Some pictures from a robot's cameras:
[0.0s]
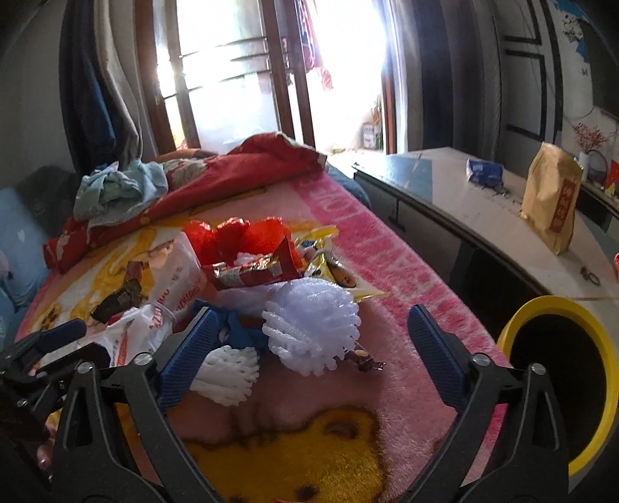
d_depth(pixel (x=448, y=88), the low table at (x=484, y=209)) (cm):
76.7
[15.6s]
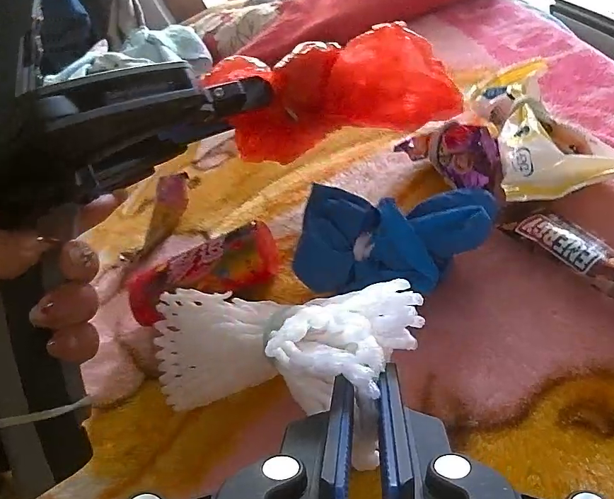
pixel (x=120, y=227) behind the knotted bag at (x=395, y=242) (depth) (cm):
22.3
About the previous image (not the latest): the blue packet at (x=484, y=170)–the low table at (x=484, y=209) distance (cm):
26.3
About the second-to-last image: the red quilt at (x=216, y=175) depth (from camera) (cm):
47.8
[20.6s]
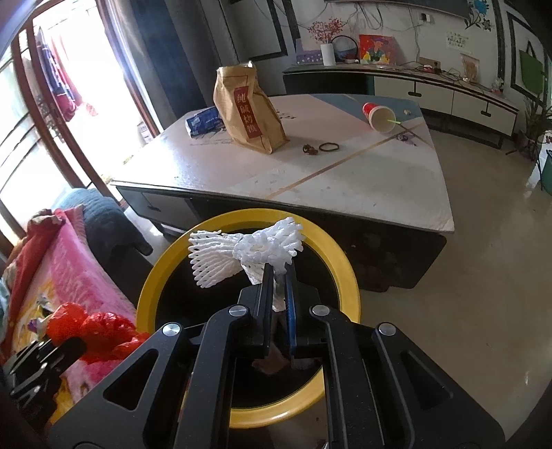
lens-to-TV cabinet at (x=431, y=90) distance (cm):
98.9
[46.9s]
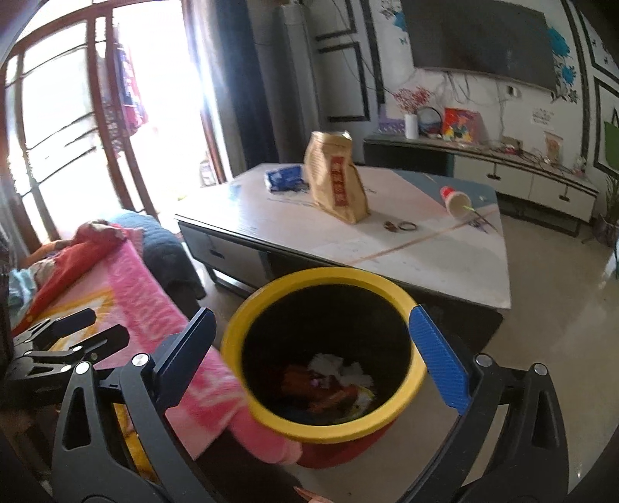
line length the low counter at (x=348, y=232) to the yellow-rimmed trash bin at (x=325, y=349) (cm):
31.3
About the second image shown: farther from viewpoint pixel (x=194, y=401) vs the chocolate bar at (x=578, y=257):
pixel (x=194, y=401)
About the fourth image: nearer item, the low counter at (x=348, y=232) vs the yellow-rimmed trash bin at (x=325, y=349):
yellow-rimmed trash bin
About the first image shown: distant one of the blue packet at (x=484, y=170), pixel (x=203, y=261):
blue packet at (x=484, y=170)
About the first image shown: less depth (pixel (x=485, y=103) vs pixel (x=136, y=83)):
pixel (x=136, y=83)
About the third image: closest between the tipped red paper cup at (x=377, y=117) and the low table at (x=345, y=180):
low table
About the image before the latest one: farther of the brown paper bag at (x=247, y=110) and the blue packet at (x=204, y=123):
blue packet
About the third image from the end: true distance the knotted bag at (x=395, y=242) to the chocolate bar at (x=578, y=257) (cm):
7.5
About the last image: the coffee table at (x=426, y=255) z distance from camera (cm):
50.8
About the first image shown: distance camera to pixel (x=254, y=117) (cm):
143.5
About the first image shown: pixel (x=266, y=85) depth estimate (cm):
132.2
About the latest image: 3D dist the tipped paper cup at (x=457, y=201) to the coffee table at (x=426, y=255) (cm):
24.0
